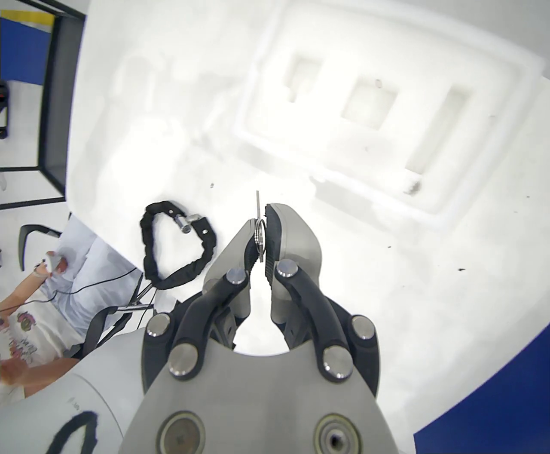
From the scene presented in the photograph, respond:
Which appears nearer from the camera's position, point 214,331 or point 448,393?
point 214,331

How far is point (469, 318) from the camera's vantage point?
26.1cm

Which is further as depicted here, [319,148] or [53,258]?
[53,258]

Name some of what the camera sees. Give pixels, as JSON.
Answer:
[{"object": "key", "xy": [258, 206]}]

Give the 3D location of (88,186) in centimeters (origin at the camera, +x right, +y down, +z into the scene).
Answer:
(-47.7, -8.5, 52.8)

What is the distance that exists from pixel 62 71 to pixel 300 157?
120.6cm

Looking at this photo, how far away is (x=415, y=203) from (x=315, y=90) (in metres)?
0.187

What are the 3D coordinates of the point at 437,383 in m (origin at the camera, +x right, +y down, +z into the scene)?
(0.272, 0.264, 0.293)

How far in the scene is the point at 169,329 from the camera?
0.230ft

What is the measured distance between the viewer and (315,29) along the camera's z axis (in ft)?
0.783

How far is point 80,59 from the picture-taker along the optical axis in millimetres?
451

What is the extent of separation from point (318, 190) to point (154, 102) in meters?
0.363

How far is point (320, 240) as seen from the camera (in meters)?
0.325

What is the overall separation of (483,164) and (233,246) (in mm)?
303

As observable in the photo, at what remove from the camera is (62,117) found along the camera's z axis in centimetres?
84.4

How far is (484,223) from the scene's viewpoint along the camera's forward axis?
0.237 m

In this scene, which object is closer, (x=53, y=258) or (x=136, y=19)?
(x=136, y=19)

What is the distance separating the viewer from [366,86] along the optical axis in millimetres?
235
